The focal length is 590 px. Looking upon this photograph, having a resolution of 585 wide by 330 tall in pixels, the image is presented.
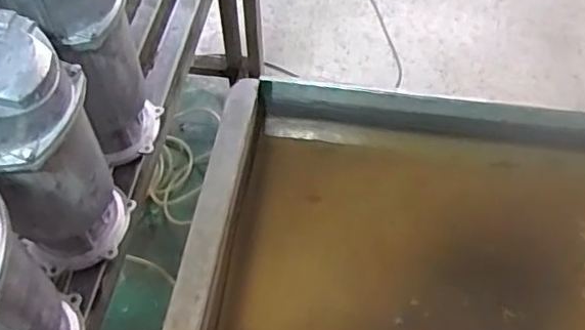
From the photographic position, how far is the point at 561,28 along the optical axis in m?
2.038

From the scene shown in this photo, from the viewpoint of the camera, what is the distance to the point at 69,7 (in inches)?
23.04

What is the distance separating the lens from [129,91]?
739 millimetres

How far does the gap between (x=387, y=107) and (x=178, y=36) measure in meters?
0.349

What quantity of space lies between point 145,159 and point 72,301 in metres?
0.211

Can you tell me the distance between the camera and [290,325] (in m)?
0.856

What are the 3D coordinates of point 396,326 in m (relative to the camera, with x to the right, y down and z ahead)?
(0.152, 0.232, 0.872)

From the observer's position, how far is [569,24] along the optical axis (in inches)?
79.00

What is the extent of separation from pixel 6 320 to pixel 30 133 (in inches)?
6.10

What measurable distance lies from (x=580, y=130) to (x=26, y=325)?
0.797 meters

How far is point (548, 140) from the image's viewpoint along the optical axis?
3.035 ft

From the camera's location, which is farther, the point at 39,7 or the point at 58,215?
the point at 58,215

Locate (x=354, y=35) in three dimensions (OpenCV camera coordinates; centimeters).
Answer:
(22.7, -47.3, 210.5)

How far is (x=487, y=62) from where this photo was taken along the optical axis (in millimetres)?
2036

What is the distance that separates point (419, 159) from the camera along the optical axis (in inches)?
38.99

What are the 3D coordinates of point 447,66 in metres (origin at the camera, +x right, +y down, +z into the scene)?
(0.541, -0.347, 2.019)

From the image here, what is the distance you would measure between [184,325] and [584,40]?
5.960ft

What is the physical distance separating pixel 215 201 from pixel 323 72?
1288 millimetres

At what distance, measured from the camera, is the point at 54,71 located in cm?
52.5

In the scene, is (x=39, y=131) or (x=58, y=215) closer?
(x=39, y=131)
